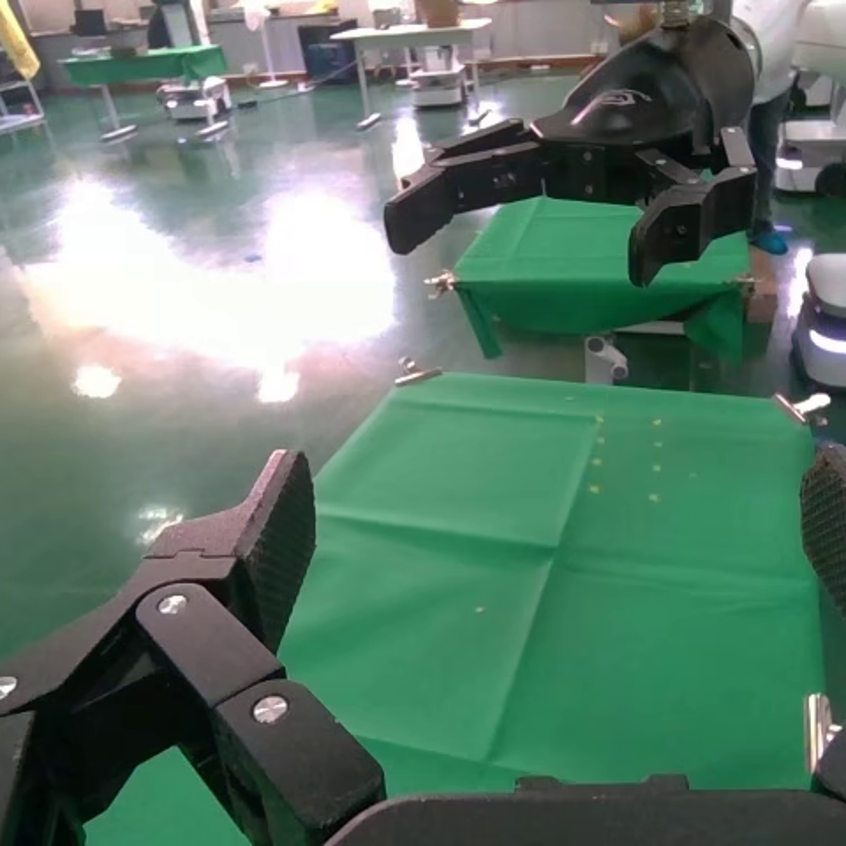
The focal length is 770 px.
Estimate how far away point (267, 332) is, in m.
2.617
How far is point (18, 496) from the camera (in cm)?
189.7
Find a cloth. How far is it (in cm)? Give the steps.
Pixel: (545, 281)
Opposite edges: (457, 277), (735, 279)
Size in the image = sqrt((735 - 457)^2 + (279 - 277)^2) = 278 px
Real size: about 50.0 cm
Distance = focal length * real size / size in the image = 770 * 50.0 / 278 = 138.5 cm
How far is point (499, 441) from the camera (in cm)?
93.6
